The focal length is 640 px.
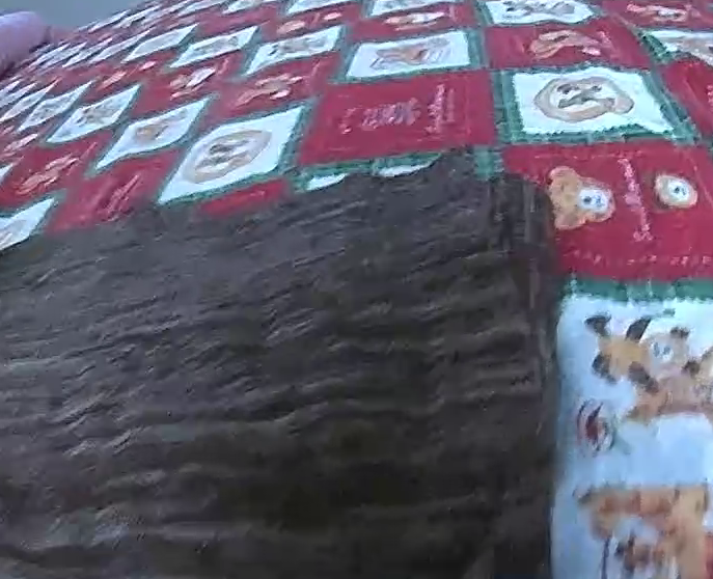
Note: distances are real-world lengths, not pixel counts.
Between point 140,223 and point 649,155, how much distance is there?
22.6 cm

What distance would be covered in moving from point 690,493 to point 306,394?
10.5cm

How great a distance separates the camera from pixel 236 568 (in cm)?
14.0

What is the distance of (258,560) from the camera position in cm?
13.9

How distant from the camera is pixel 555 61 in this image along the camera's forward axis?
0.34 metres

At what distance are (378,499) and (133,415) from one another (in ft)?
0.30

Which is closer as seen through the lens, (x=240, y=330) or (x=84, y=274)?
(x=240, y=330)

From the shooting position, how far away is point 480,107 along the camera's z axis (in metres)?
0.31

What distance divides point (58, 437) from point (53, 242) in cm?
15.5

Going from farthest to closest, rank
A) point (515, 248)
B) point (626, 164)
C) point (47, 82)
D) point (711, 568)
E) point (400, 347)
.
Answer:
point (47, 82), point (626, 164), point (515, 248), point (400, 347), point (711, 568)

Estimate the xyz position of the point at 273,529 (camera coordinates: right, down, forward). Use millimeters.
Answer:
(-21, 57, 145)

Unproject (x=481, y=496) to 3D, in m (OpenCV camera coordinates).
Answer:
(0.028, 0.046, 0.136)

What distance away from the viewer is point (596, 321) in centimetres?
18.8

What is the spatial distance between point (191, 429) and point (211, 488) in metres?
0.02

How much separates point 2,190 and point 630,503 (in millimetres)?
500

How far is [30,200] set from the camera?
0.42 metres

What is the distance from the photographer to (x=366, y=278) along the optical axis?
204mm

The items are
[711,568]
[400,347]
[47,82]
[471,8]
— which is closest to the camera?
[711,568]

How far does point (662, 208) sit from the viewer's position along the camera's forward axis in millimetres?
225

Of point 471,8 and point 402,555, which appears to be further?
point 471,8

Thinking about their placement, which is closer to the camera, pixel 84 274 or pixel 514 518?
pixel 514 518

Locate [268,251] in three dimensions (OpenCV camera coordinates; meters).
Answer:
(-0.032, -0.014, 0.231)

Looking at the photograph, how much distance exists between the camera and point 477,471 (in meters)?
0.14
